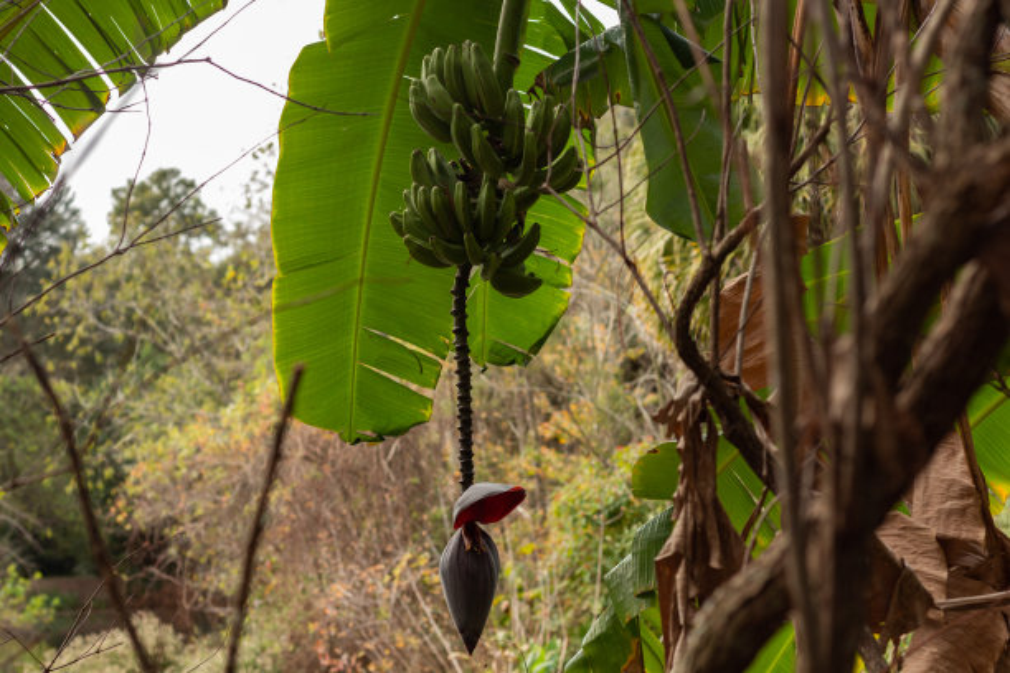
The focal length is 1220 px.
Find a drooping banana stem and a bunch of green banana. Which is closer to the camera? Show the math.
Drooping banana stem: at (462, 375), depth ≈ 213.2 cm
Bunch of green banana: at (482, 170), depth ≈ 238.6 cm
Compare the depths: 213.2 < 238.6
Closer to the camera: drooping banana stem
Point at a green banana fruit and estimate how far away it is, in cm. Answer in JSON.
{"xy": [487, 84], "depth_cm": 242.0}
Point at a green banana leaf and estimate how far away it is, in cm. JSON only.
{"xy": [664, 136], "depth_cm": 274.1}
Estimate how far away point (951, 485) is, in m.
2.26
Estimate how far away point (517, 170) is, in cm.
244.0
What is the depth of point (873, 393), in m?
1.21
